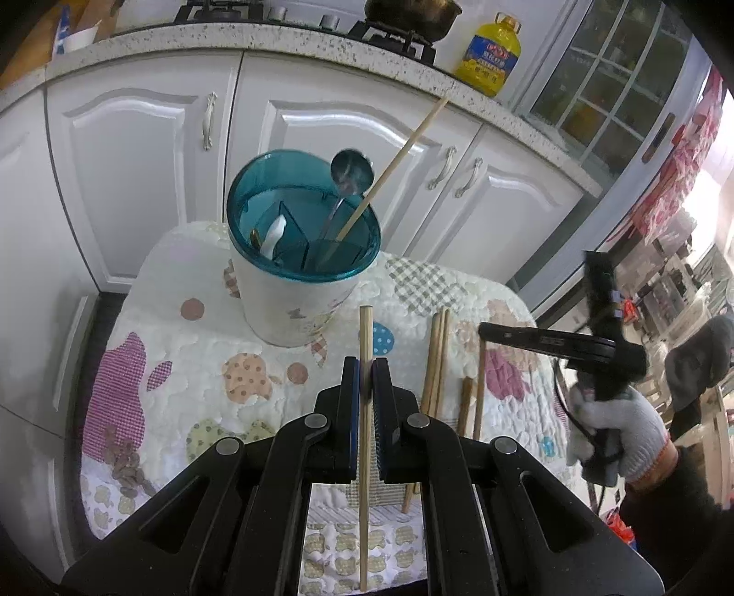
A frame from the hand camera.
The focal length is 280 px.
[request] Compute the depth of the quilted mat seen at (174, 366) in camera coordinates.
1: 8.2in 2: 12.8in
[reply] 1
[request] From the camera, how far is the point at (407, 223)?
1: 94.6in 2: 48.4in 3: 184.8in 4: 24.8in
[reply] 4
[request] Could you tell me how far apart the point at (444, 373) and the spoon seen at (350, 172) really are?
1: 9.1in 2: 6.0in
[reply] 1
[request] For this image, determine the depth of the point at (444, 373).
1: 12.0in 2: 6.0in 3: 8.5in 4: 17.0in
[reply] 1
